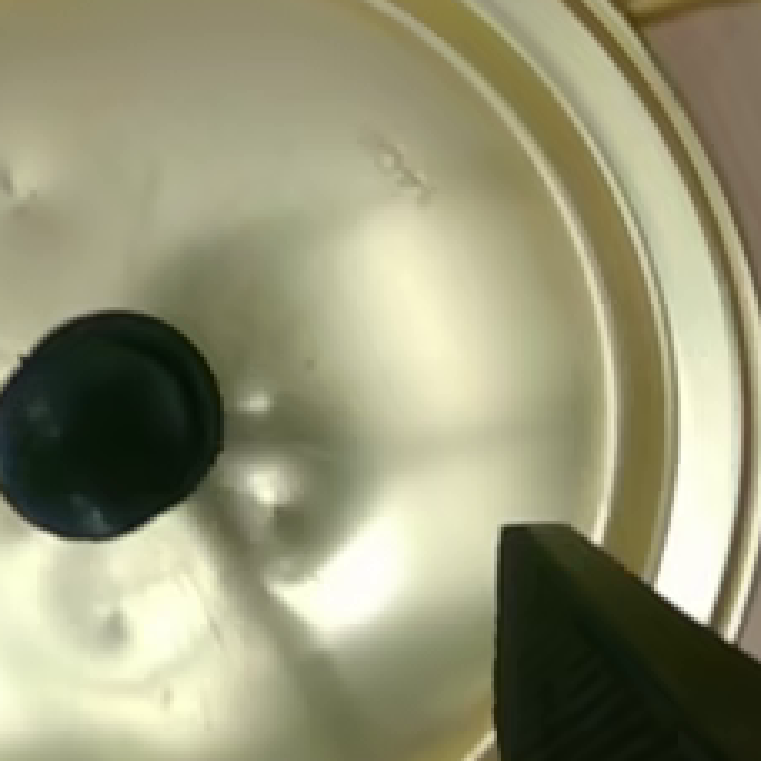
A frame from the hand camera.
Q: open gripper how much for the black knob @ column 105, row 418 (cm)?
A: Approx. 2.9 centimeters
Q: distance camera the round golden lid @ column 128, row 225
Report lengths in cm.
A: Approx. 18.0 centimeters
